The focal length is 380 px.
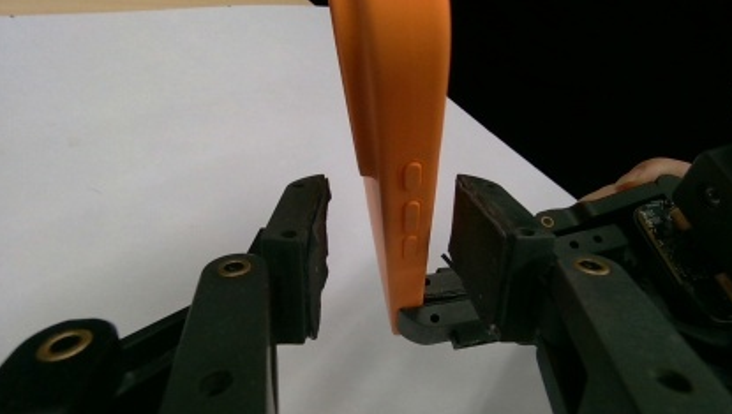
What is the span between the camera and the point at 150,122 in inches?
11.33

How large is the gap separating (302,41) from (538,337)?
0.453 meters

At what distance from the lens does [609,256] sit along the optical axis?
0.493 feet

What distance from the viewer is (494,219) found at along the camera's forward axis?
0.085 m

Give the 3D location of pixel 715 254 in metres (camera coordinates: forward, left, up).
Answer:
(0.131, -0.121, -0.016)

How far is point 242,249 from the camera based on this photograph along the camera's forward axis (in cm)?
25.2

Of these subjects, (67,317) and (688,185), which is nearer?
(688,185)

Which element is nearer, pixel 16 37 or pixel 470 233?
pixel 470 233

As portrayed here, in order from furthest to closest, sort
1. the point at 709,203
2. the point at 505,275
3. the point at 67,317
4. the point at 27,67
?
the point at 27,67, the point at 67,317, the point at 709,203, the point at 505,275

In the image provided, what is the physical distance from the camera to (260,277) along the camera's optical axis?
0.231ft

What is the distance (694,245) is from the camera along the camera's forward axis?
139mm

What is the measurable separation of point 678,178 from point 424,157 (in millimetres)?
144

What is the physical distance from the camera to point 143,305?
0.674ft

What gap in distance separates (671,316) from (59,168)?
0.320 m

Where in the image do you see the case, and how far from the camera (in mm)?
[394,129], 67 mm

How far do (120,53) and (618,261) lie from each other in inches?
15.05

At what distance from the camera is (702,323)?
0.126 metres

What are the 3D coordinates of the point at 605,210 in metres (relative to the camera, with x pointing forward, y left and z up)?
(0.150, -0.094, -0.001)
